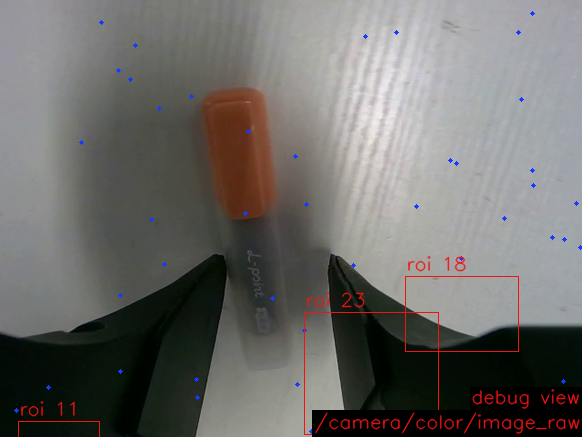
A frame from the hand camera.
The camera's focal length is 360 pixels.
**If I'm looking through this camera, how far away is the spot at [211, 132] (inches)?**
About 4.9 inches.

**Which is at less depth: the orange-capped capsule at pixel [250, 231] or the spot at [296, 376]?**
The orange-capped capsule at pixel [250, 231].

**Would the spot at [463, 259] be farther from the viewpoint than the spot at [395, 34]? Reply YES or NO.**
YES.

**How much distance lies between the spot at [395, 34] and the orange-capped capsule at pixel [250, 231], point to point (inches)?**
About 3.6 inches.

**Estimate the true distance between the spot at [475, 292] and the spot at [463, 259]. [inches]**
About 0.7 inches.

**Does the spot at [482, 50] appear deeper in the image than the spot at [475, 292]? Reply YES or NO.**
NO.

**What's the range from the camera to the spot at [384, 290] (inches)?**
About 6.3 inches.

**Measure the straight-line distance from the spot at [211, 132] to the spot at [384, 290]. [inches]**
About 3.9 inches.

